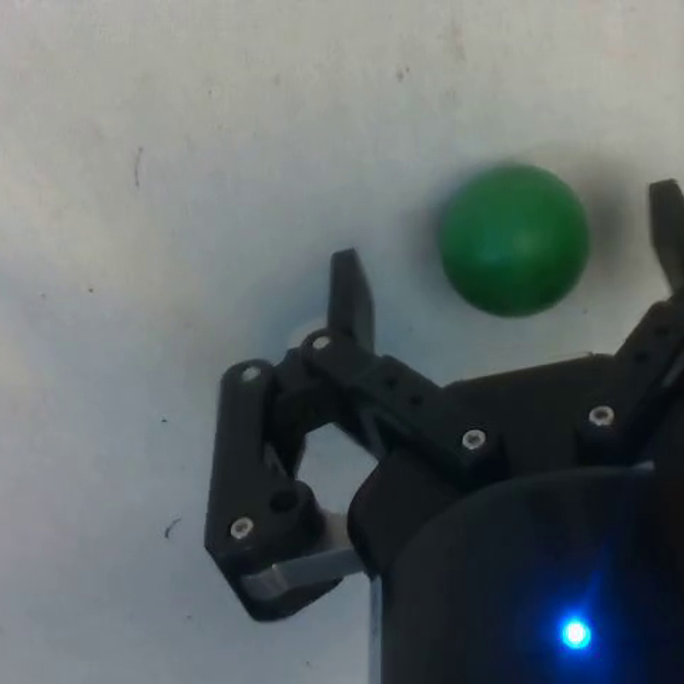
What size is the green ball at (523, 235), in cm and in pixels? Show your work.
Real size ≈ 4.2 cm
Edge pixels: (447, 274), (582, 207)
Apparent size = √((582 − 447)² + (274 − 207)²) = 151 px
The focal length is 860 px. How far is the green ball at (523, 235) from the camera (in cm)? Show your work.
Depth = focal length × real size / apparent size = 860 × 4.2 / 151 = 23.9 cm
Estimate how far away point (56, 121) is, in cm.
24.5
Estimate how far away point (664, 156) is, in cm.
26.1
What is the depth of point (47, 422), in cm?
32.3
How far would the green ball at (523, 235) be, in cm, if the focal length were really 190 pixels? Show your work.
Depth = focal length × real size / apparent size = 190 × 4.2 / 151 = 5.3 cm
